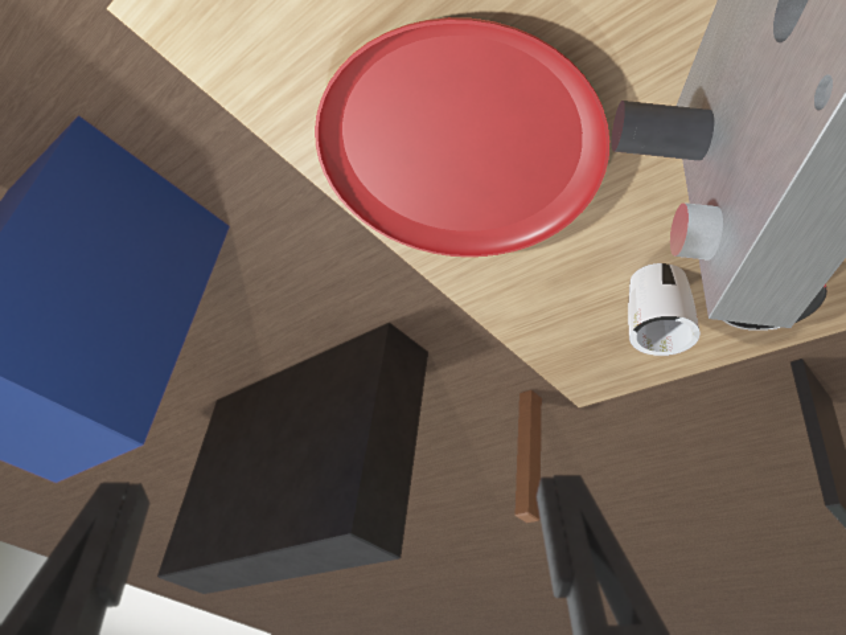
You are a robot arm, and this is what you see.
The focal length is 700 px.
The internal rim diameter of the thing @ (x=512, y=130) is 0.186 m.
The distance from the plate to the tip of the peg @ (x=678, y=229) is 0.016 m.
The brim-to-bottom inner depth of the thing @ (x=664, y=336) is 0.050 m.
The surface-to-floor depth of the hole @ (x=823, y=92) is 0.003 m.
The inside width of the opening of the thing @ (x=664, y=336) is 0.040 m.
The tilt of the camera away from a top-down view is 53°.
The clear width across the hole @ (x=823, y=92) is 0.012 m.
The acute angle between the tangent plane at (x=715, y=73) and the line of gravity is 0°.
